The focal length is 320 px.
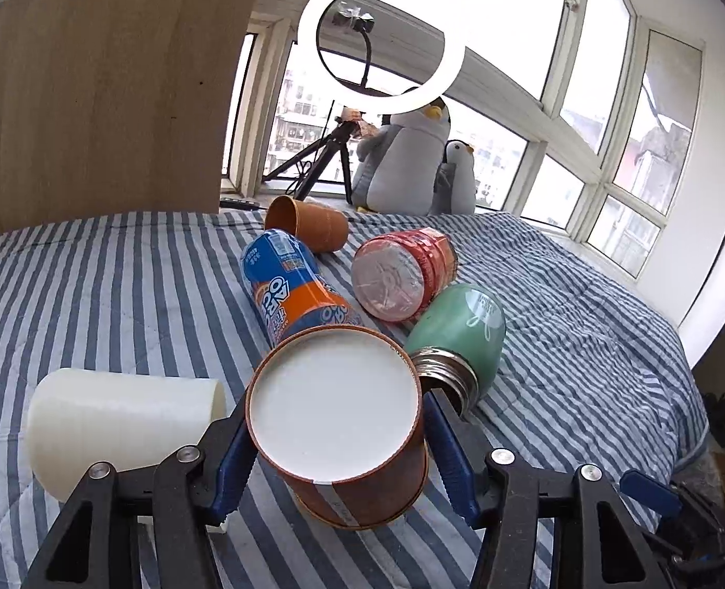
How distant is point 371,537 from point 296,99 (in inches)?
24.76

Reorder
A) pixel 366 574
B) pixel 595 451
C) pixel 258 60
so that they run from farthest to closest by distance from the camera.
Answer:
pixel 258 60 → pixel 595 451 → pixel 366 574

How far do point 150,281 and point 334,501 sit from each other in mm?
270

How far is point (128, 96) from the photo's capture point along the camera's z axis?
11.19 inches

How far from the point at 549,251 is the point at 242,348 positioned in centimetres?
71.6

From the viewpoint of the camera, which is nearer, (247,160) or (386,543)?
(386,543)

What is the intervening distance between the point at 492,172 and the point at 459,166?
0.305 metres

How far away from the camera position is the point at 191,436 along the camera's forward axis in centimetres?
9.4

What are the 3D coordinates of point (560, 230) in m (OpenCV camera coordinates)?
(0.999, -0.328, 1.376)

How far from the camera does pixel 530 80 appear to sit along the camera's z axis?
0.762 m

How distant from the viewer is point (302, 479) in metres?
0.072

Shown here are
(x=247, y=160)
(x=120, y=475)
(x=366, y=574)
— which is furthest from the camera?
(x=247, y=160)

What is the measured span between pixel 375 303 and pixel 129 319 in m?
0.224

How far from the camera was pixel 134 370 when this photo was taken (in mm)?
177

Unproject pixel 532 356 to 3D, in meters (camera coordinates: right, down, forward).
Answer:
(0.199, 0.070, 0.334)

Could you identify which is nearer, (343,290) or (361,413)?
(361,413)

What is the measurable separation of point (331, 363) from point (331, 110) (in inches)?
19.73

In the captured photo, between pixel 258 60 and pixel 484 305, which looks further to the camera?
pixel 258 60

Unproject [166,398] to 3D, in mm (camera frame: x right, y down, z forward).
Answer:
(-76, 40, 103)

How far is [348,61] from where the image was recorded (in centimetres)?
44.6

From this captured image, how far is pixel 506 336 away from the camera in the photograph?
13.93 inches

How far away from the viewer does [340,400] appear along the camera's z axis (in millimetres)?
87

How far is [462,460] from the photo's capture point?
0.246 feet
